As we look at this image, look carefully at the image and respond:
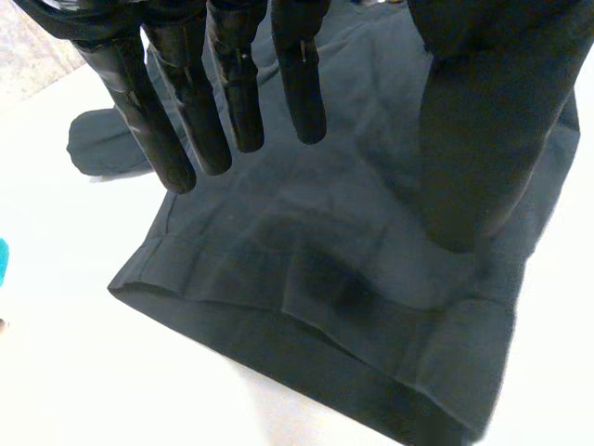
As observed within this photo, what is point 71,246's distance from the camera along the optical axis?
1.068 feet

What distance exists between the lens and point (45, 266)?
31.5 cm

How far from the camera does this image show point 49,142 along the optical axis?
466mm

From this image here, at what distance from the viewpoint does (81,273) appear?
307mm

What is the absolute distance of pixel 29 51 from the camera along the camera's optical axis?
2.057ft

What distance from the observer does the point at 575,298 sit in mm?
236

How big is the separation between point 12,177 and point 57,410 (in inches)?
12.17

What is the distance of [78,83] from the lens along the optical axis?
2.013ft

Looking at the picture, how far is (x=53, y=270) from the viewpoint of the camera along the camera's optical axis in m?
0.311

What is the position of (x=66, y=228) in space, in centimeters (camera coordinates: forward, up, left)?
(34.0, -0.2, 21.8)

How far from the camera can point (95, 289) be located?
297mm

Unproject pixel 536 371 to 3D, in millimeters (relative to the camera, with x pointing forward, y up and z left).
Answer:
(215, -86, -142)

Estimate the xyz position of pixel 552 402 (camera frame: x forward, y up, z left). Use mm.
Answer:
(204, -100, -144)

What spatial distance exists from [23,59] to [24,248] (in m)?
0.484

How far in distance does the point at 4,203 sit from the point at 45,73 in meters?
0.397
